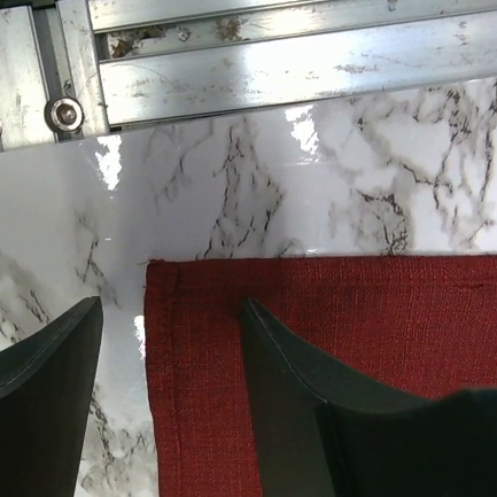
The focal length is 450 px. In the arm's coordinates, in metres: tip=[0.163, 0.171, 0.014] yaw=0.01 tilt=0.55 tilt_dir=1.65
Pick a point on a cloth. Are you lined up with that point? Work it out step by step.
Cloth: pixel (434, 326)
Spot straight below the gripper: (170, 305)
Offset right in the picture ≈ 0.089 m
Offset up in the picture ≈ -0.006 m
Picture right, in the arm's axes = (cos(yaw), sin(yaw)) = (cos(0.01), sin(0.01)) = (1.000, 0.010)
Picture up, in the arm's axes = (-sin(yaw), cos(yaw)) = (-0.010, 1.000)
Move = offset right × picture right + offset up × picture up = 0.089 × (1.000, 0.010) + (-0.006) × (-0.010, 1.000) = (0.089, -0.005) m
New position = tip + move = (0.163, 0.171) + (0.089, -0.005) = (0.252, 0.166) m
Distance to move = √(0.089² + (-0.005)²) = 0.089 m
Lined up (within 0.02 m)? 0.089 ≥ 0.02, so no
